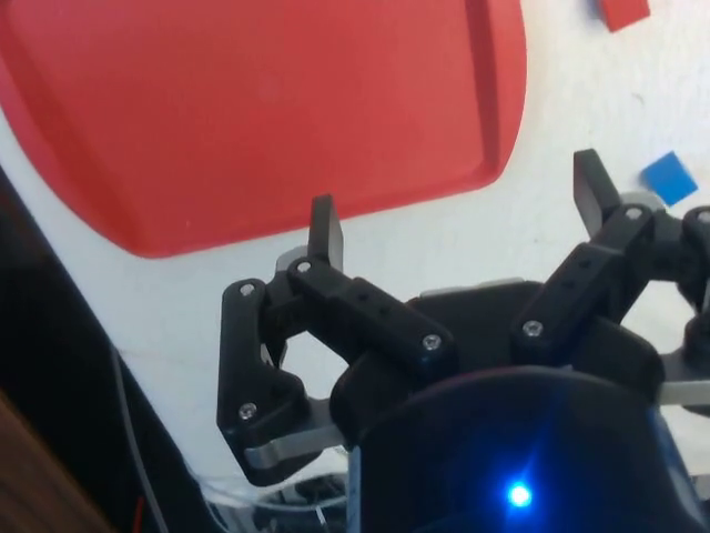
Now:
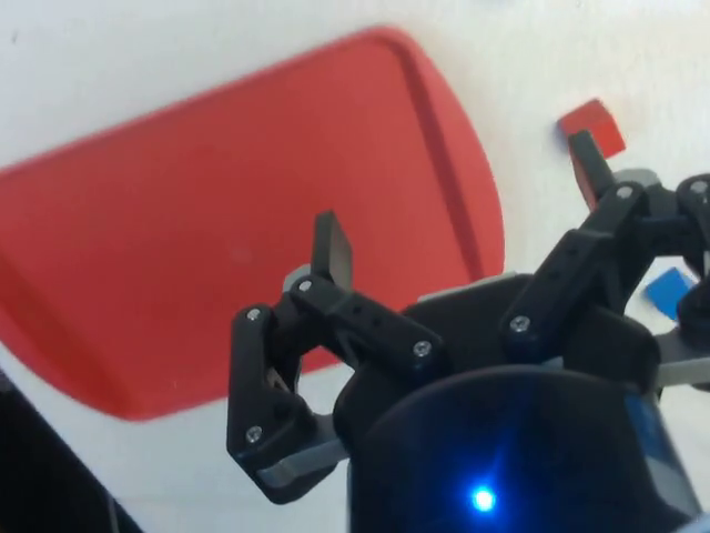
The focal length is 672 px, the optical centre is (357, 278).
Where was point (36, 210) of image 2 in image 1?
[77, 18]
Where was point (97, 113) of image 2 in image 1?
out of view
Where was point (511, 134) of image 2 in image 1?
out of view
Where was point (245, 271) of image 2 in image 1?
[272, 110]
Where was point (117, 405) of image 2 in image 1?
[131, 238]
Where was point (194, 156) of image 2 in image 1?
out of view
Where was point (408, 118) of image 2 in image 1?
out of view
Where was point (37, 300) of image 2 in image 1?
[66, 116]
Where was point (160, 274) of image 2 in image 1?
[189, 104]
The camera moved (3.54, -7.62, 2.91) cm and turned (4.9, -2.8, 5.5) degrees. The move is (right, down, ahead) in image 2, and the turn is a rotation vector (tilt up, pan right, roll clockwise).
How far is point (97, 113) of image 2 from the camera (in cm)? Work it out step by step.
In image 1: out of view, so can't triangulate
Estimated depth: about 44.0 cm
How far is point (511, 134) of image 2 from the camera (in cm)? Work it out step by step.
In image 1: out of view, so can't triangulate
Estimated depth: about 46.8 cm
